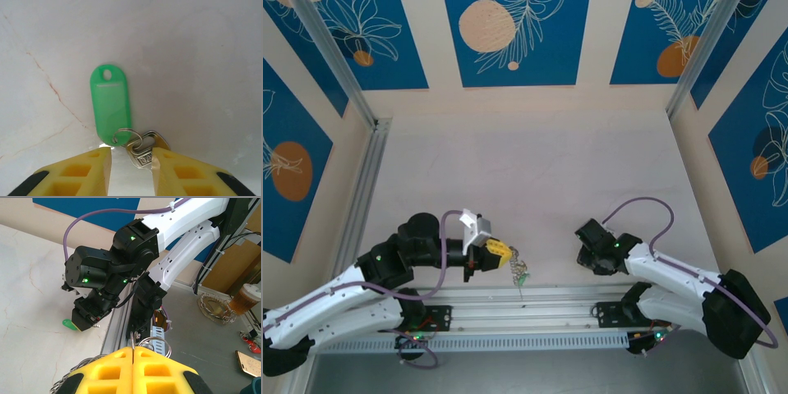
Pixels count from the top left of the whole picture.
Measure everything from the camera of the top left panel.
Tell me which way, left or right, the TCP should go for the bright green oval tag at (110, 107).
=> left
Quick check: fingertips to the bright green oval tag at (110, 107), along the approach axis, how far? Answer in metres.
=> 0.011 m
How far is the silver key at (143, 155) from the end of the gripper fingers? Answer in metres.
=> 0.008 m
